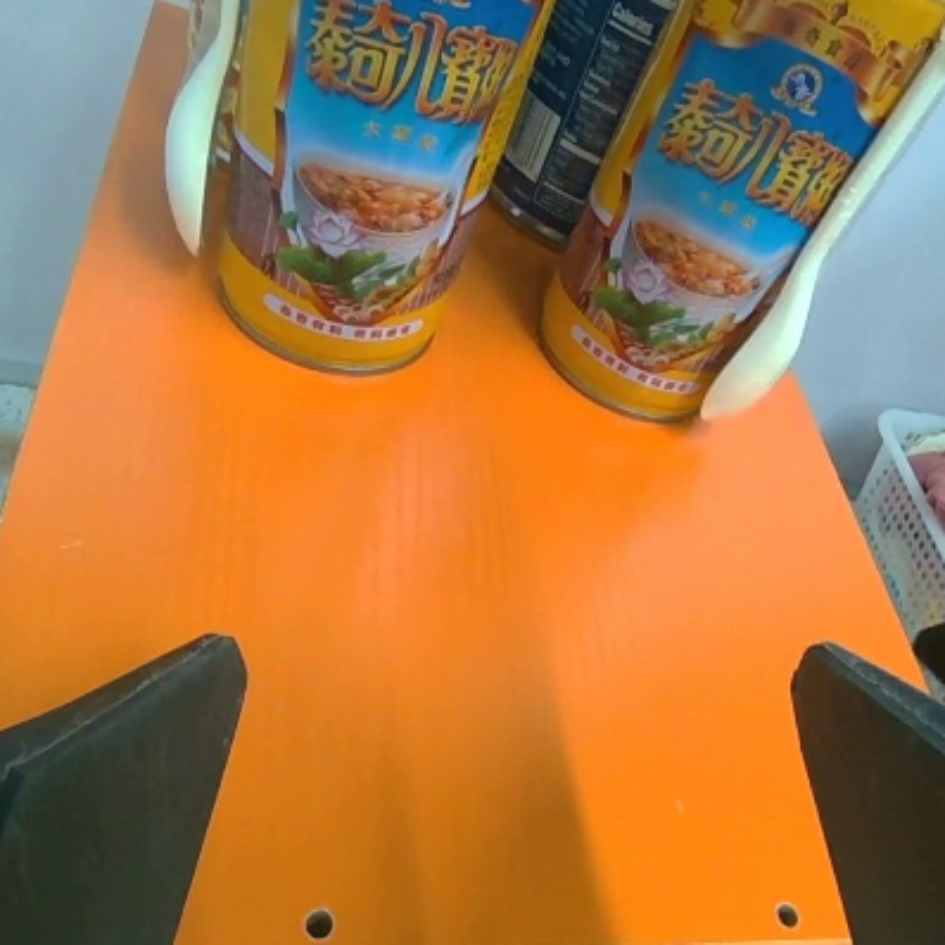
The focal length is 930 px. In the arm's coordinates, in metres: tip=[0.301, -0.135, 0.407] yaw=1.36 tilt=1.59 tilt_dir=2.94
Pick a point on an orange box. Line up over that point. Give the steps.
Orange box: pixel (521, 613)
Spot straight below the gripper: (418, 798)
Error right in the image: about 0.022 m
Error up in the image: about 0.052 m
Image right, in the arm's axes = (cos(yaw), sin(yaw)) = (cos(1.36), sin(1.36)) = (0.209, 0.978)
Image up, in the arm's axes = (-sin(yaw), cos(yaw)) = (-0.978, 0.209)
Move = error right * image right + error up * image up = 0.022 * (0.209, 0.978) + 0.052 * (-0.978, 0.209) = (-0.046, 0.032) m
New position = tip + move = (0.301, -0.135) + (-0.046, 0.032) = (0.255, -0.103) m
Length of the move = sqrt((-0.046)^2 + 0.032^2) = 0.056 m
Lined up already (within 0.02 m)? 0.056 >= 0.02, so no
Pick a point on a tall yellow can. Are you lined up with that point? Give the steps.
Tall yellow can: pixel (787, 58)
Spot straight below the gripper: (418, 798)
Error right in the image: about 0.042 m
Error up in the image: about 0.133 m
Image right, in the arm's axes = (cos(yaw), sin(yaw)) = (cos(1.36), sin(1.36)) = (0.209, 0.978)
Image up, in the arm's axes = (-sin(yaw), cos(yaw)) = (-0.978, 0.209)
Move = error right * image right + error up * image up = 0.042 * (0.209, 0.978) + 0.133 * (-0.978, 0.209) = (-0.121, 0.069) m
New position = tip + move = (0.301, -0.135) + (-0.121, 0.069) = (0.180, -0.066) m
Length of the move = sqrt((-0.121)^2 + 0.069^2) = 0.139 m
Lined up (within 0.02 m)? 0.139 >= 0.02, so no
